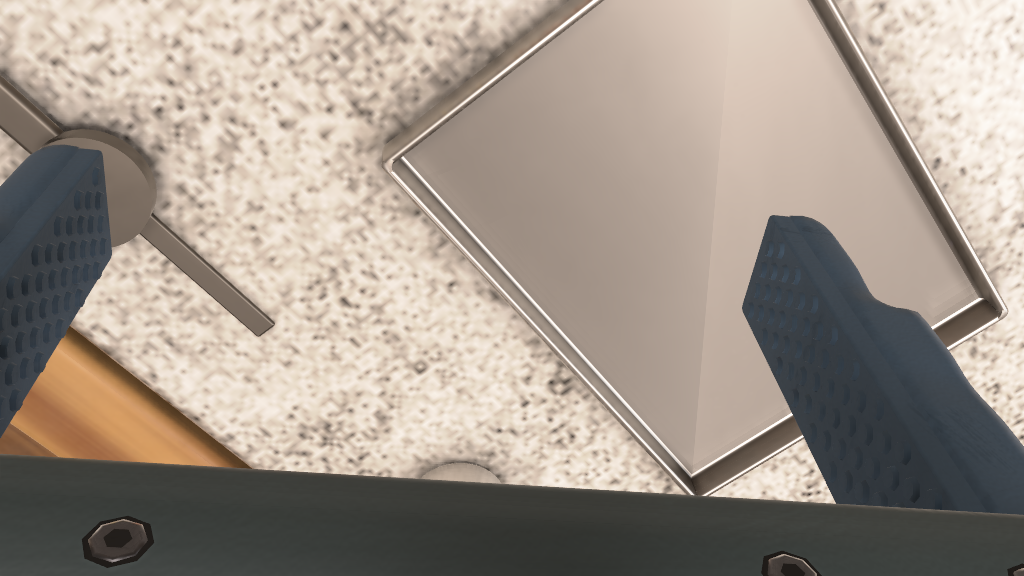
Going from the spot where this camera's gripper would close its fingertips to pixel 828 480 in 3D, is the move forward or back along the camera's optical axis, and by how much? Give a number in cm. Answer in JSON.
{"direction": "back", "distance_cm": 3.0}

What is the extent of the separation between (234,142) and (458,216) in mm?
141

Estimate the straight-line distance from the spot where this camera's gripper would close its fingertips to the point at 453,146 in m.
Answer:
0.418

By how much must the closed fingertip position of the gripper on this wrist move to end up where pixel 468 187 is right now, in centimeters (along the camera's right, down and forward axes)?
(-1.5, -5.3, 42.5)

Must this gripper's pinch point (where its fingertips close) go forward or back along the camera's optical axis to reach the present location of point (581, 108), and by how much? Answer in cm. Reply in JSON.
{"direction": "forward", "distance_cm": 40.6}

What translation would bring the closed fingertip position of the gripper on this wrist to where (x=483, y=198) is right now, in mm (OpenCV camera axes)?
(-6, -47, 430)

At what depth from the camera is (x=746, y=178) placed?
0.604m

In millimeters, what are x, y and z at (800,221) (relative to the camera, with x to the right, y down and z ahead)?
(49, -11, 161)

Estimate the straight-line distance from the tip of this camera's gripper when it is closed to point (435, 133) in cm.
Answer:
41.5

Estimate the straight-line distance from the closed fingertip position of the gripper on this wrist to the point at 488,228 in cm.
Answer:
44.2

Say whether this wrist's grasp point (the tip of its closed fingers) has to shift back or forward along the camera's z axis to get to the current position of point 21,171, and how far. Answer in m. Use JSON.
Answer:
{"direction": "back", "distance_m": 0.023}

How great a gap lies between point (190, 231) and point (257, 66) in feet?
0.381

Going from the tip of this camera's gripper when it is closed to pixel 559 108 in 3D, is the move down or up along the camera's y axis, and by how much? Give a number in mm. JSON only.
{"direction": "up", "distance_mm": 98}

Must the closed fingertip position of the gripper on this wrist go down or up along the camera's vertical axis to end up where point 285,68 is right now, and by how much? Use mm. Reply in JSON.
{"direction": "up", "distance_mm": 116}

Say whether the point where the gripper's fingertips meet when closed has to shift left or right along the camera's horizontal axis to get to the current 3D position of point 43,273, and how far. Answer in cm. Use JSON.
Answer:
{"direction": "left", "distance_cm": 5.2}

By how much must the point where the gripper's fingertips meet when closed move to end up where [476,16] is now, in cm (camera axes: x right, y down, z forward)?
(-0.8, -14.5, 37.5)

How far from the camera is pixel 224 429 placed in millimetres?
667

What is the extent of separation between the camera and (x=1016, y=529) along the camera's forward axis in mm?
82

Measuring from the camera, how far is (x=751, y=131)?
58.8 cm

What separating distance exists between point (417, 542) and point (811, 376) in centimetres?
8.7
